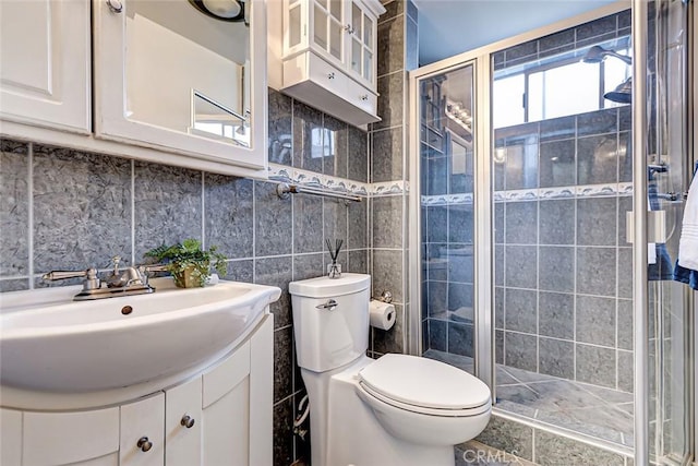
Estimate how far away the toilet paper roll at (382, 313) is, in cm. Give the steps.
Endpoints: (382, 301), (383, 330)
Physical size ≈ 15.3 cm
Size in the image = √((383 − 382)² + (330 − 301)²) = 29 px
Focal length ≈ 320 px
Depth = focal length × physical size ÷ size in the image = 320 × 15.3 ÷ 29 = 168.8 cm
